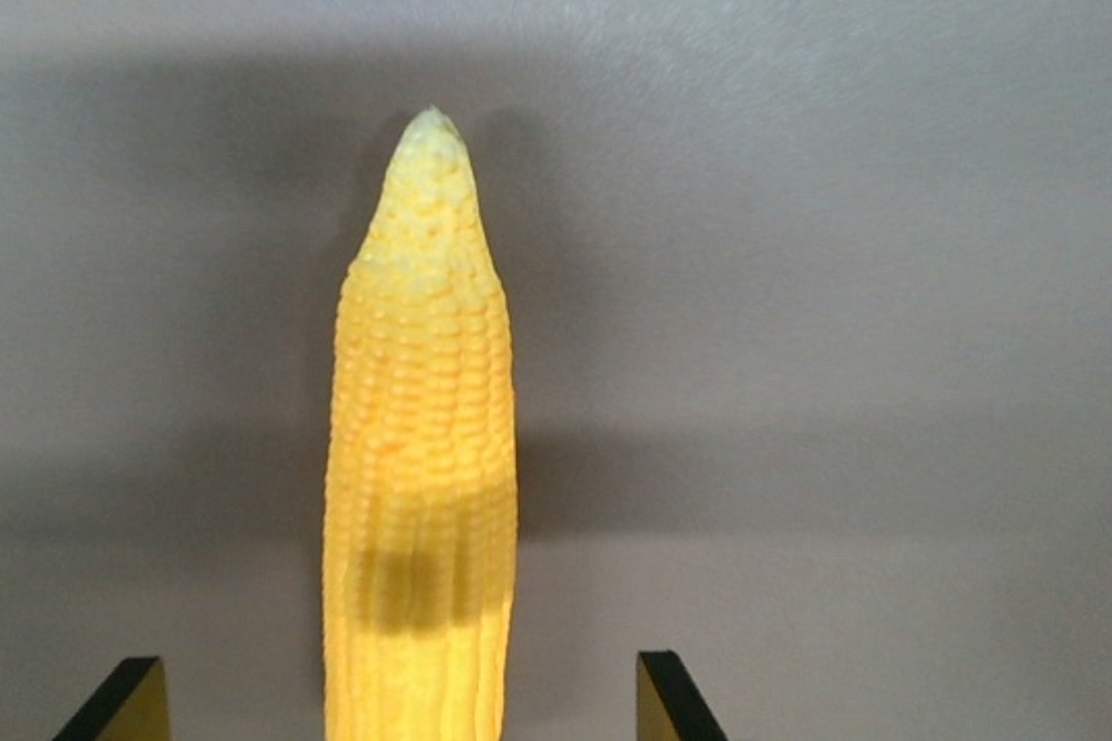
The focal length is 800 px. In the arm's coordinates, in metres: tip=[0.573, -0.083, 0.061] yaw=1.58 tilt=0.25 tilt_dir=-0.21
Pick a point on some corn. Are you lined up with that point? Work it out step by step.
Corn: pixel (421, 450)
Where the gripper would land: (413, 599)
Gap right in the picture ≈ 0.003 m
Gap up in the picture ≈ 0.037 m
Picture right, in the arm's axes = (cos(yaw), sin(yaw)) = (cos(1.58), sin(1.58)) = (-0.009, 1.000)
Picture up, in the arm's axes = (-sin(yaw), cos(yaw)) = (-1.000, -0.009)
Move = gap right × picture right + gap up × picture up = 0.003 × (-0.009, 1.000) + 0.037 × (-1.000, -0.009) = (-0.037, 0.003) m
New position = tip + move = (0.573, -0.083) + (-0.037, 0.003) = (0.536, -0.080) m
Distance to move = √((-0.037)² + 0.003²) = 0.037 m
Lined up (within 0.02 m)? 0.037 ≥ 0.02, so no
